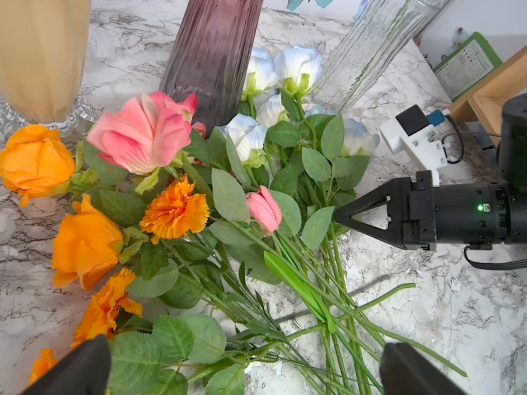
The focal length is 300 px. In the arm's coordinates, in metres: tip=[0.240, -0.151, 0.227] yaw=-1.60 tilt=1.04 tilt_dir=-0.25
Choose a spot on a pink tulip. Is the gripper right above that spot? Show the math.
Pink tulip: pixel (139, 138)
Spot straight below the gripper: (168, 366)
Offset right in the picture ≈ -0.050 m
Offset up in the picture ≈ 0.146 m
Picture right, in the arm's axes = (cos(yaw), sin(yaw)) = (cos(-1.60), sin(-1.60)) = (-0.029, -1.000)
Picture up, in the arm's axes = (-sin(yaw), cos(yaw)) = (1.000, -0.029)
Move = offset right × picture right + offset up × picture up = -0.050 × (-0.029, -1.000) + 0.146 × (1.000, -0.029) = (0.147, 0.046) m
New position = tip + move = (0.240, -0.151) + (0.147, 0.046) = (0.387, -0.105) m
Distance to move = √(0.147² + 0.046²) = 0.154 m
Lined up (within 0.02 m)? 0.154 ≥ 0.02, so no
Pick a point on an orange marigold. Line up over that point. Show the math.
Orange marigold: pixel (177, 211)
Spot straight below the gripper: (168, 366)
Offset right in the picture ≈ -0.011 m, after correcting for the viewing angle (in raw pixels, the point is right of the landing spot)
Offset up in the picture ≈ 0.107 m
Picture right, in the arm's axes = (cos(yaw), sin(yaw)) = (cos(-1.60), sin(-1.60)) = (-0.029, -1.000)
Picture up, in the arm's axes = (-sin(yaw), cos(yaw)) = (1.000, -0.029)
Move = offset right × picture right + offset up × picture up = -0.011 × (-0.029, -1.000) + 0.107 × (1.000, -0.029) = (0.107, 0.008) m
New position = tip + move = (0.240, -0.151) + (0.107, 0.008) = (0.347, -0.143) m
Distance to move = √(0.107² + 0.008²) = 0.107 m
Lined up before the move (within 0.02 m)? 0.107 ≥ 0.02, so no
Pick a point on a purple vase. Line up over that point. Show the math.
Purple vase: pixel (221, 28)
Spot straight below the gripper: (168, 366)
Offset right in the picture ≈ 0.002 m
Offset up in the picture ≈ 0.255 m
Picture right, in the arm's axes = (cos(yaw), sin(yaw)) = (cos(-1.60), sin(-1.60)) = (-0.029, -1.000)
Picture up, in the arm's axes = (-sin(yaw), cos(yaw)) = (1.000, -0.029)
Move = offset right × picture right + offset up × picture up = 0.002 × (-0.029, -1.000) + 0.255 × (1.000, -0.029) = (0.255, -0.009) m
New position = tip + move = (0.240, -0.151) + (0.255, -0.009) = (0.495, -0.160) m
Distance to move = √(0.255² + (-0.009)²) = 0.255 m
Lined up before the move (within 0.02 m)? 0.255 ≥ 0.02, so no
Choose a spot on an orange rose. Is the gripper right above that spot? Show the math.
Orange rose: pixel (33, 165)
Spot straight below the gripper: (168, 366)
Offset right in the picture ≈ -0.135 m
Offset up in the picture ≈ 0.143 m
Picture right, in the arm's axes = (cos(yaw), sin(yaw)) = (cos(-1.60), sin(-1.60)) = (-0.029, -1.000)
Picture up, in the arm's axes = (-sin(yaw), cos(yaw)) = (1.000, -0.029)
Move = offset right × picture right + offset up × picture up = -0.135 × (-0.029, -1.000) + 0.143 × (1.000, -0.029) = (0.147, 0.131) m
New position = tip + move = (0.240, -0.151) + (0.147, 0.131) = (0.387, -0.020) m
Distance to move = √(0.147² + 0.131²) = 0.197 m
Lined up (within 0.02 m)? 0.197 ≥ 0.02, so no
